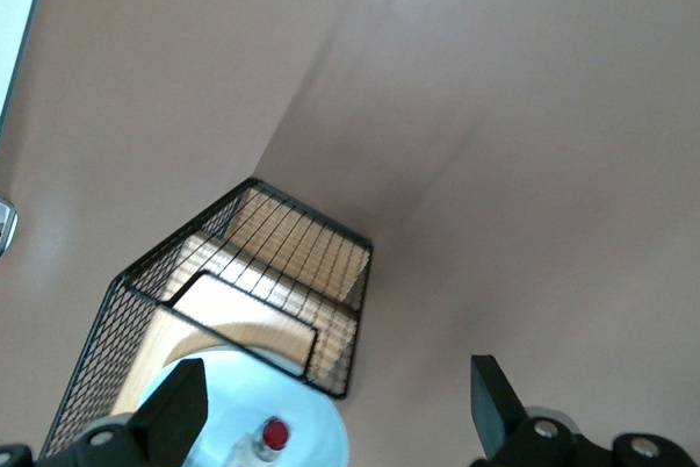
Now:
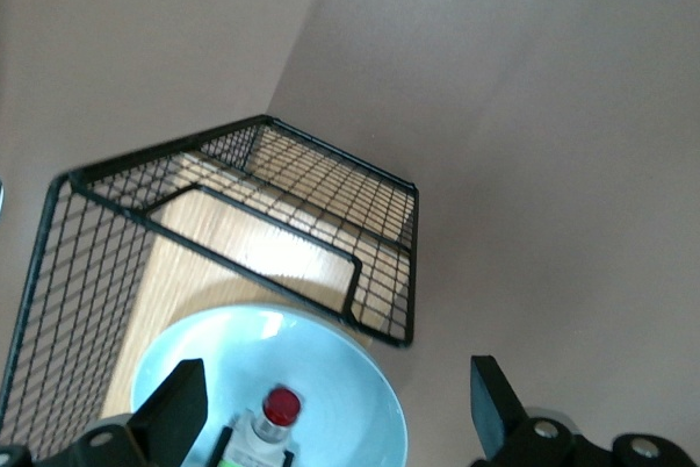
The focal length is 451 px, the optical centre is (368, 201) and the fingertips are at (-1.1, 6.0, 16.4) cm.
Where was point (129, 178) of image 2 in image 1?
[157, 266]
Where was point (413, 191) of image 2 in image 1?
[369, 246]
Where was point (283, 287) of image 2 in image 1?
[260, 357]
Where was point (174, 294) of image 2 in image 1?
[175, 335]
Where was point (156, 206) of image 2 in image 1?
[178, 296]
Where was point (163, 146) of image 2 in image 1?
[178, 233]
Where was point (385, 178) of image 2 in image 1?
[348, 235]
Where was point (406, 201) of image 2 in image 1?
[362, 257]
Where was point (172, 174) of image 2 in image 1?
[185, 260]
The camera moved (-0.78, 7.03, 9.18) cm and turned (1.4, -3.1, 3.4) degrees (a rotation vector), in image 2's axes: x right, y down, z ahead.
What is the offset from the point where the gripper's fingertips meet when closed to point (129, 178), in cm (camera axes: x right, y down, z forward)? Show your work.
In image 1: (157, 266)
Lens distortion: small
Corrected for the turn = (157, 266) rotated by (-1.4, 3.1, -3.4) degrees = (190, 287)
Shift in y = 287 − 178 = 109 px
Pixels from centre = 287 − 201 = 86 px
Depth = (focal length × move down − pixels from centre × move ahead) / shift = (451 × 7.03 − 86 × 9.18) / 109 = (3170.53 − 789.48) / 109 = 2381.05 / 109 = 21.8 cm
Right of the camera = (x − centre x) × depth / focal length = (129 − 368) × 21.8 / 451 = -11.6 cm
Down from the camera = (y − centre y) × depth / focal length = (178 − 201) × 21.8 / 451 = -1.1 cm
Offset = (right, down, depth) − fingertips = (-11.6, -1.1, 21.8) − (-1.1, 6.0, 16.4) = (-10.5, -7.1, 5.4) cm
Between the fingers? no
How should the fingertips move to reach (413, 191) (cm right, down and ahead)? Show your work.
In image 1: (369, 246)
Lens distortion: small
Corrected for the turn = (369, 246) rotated by (-1.4, 3.1, -3.4) degrees = (396, 256)
Shift in y = 256 − 191 = 65 px
Pixels from centre = 256 − 201 = 55 px
Depth = (focal length × move down − pixels from centre × move ahead) / shift = (451 × 7.03 − 55 × 9.18) / 65 = (3170.53 − 504.9) / 65 = 2665.63 / 65 = 41.0 cm
Right of the camera = (x − centre x) × depth / focal length = (413 − 368) × 41.0 / 451 = 4.1 cm
Down from the camera = (y − centre y) × depth / focal length = (191 − 201) × 41.0 / 451 = -0.9 cm
Offset = (right, down, depth) − fingertips = (4.1, -0.9, 41.0) − (-1.1, 6.0, 16.4) = (5.2, -6.9, 24.6) cm
Between the fingers? no
